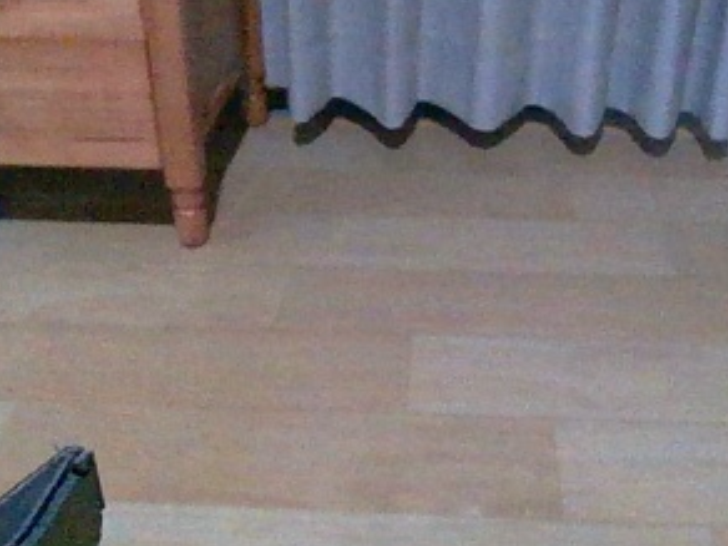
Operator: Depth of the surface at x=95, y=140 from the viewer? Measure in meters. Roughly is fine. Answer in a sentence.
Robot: From where the picture was taken, the surface at x=95, y=140 is about 1.11 m away.
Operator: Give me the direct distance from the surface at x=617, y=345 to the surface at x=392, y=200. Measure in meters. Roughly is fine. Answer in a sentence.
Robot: The segment joining the surface at x=617, y=345 and the surface at x=392, y=200 has a length of 0.39 m.
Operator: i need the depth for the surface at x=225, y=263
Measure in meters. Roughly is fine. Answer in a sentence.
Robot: The distance between the lens and the surface at x=225, y=263 is 1.19 m.
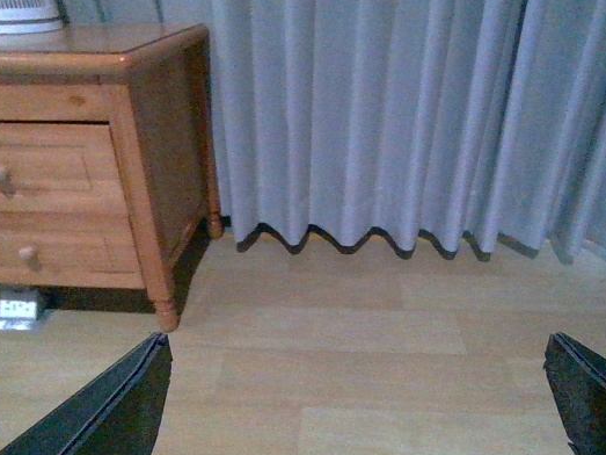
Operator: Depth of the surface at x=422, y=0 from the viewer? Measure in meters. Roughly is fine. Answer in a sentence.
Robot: From where the picture was taken, the surface at x=422, y=0 is about 0.78 m away.
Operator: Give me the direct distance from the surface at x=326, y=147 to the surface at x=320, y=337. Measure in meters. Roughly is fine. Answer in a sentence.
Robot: The segment joining the surface at x=326, y=147 and the surface at x=320, y=337 has a length of 0.37 m.
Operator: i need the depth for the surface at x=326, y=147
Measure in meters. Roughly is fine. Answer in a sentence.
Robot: The distance between the lens and the surface at x=326, y=147 is 0.91 m.
